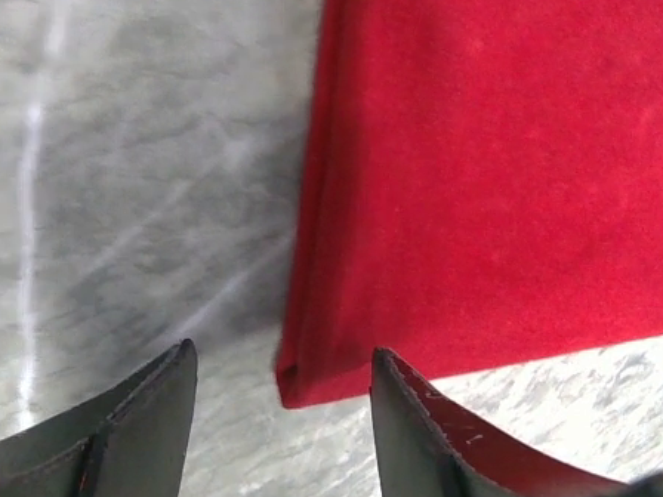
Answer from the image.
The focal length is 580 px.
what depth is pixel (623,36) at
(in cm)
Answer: 15.3cm
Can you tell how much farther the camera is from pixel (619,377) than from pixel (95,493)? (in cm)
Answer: 18.8cm
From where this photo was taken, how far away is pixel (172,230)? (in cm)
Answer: 13.1cm
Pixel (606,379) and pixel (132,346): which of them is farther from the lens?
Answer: Pixel (606,379)
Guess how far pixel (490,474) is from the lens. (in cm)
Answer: 7.1cm
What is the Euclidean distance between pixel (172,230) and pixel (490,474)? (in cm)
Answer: 8.8cm
